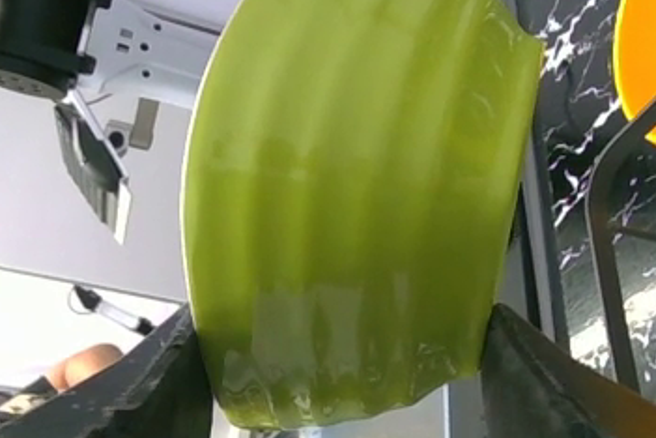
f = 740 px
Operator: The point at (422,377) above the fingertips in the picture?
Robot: no
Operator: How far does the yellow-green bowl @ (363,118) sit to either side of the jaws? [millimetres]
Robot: right 2 mm
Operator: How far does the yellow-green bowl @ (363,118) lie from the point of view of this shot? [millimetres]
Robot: 113 mm
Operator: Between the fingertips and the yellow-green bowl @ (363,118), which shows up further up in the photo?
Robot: the yellow-green bowl @ (363,118)
